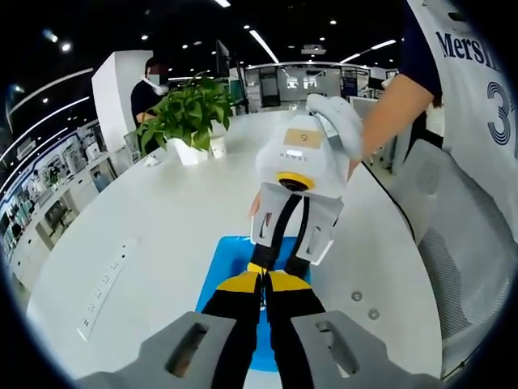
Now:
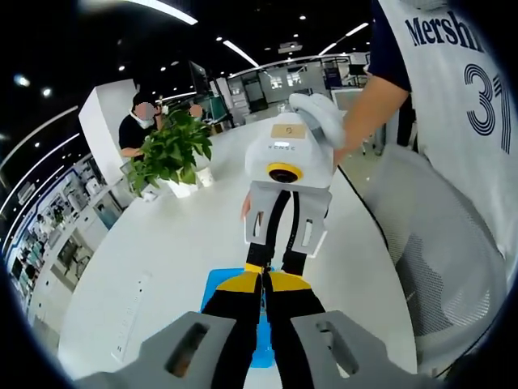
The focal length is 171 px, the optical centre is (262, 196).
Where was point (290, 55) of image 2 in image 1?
[311, 57]
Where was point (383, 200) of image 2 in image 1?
[407, 193]
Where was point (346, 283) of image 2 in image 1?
[377, 268]
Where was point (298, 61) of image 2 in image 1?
[318, 65]
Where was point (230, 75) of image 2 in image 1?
[248, 66]
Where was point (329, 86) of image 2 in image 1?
[345, 95]
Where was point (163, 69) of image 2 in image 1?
[184, 46]
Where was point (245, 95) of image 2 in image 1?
[260, 88]
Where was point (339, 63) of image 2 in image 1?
[358, 75]
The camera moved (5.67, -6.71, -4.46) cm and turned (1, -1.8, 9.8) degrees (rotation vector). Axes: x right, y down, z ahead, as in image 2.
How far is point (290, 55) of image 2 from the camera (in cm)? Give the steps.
Match in image 1: (311, 57)
Lens distortion: too large to triangulate
Depth ≈ 429.8 cm
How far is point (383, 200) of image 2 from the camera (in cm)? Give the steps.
Match in image 1: (407, 193)
Lens distortion: too large to triangulate
Depth ≈ 31.8 cm
